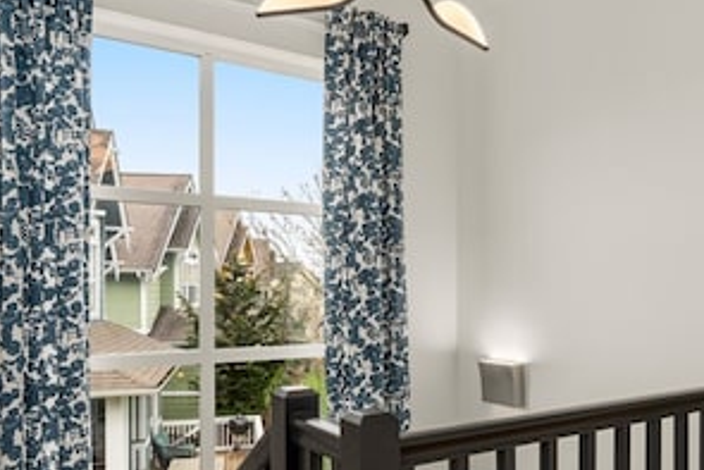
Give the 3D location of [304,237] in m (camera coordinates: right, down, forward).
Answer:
(-0.21, 0.02, 3.72)

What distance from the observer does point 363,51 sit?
3.63 m

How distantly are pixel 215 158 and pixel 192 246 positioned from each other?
42 centimetres

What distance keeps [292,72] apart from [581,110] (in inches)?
55.6

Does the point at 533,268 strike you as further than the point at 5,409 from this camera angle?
Yes

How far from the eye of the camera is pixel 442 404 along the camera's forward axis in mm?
3883

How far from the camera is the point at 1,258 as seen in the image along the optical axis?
2.74 meters

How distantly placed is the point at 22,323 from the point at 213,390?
919 millimetres

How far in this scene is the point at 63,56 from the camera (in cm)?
290

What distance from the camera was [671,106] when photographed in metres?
2.85

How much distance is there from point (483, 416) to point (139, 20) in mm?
2429

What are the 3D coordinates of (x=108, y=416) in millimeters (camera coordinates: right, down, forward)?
(-985, 765, 3195)

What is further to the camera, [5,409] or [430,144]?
[430,144]

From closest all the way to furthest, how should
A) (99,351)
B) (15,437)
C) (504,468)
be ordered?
(504,468) < (15,437) < (99,351)

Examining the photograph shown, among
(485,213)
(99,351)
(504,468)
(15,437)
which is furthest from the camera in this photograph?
(485,213)

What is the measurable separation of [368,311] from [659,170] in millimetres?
1478

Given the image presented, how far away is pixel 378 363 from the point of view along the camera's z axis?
3.50 m

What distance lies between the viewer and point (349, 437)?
1.33 meters

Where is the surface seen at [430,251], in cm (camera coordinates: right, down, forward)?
(43, 9, 387)

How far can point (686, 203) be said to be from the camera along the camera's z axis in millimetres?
2750

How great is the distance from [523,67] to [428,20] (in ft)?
1.91

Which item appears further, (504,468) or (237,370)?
(237,370)

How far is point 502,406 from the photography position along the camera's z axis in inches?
143
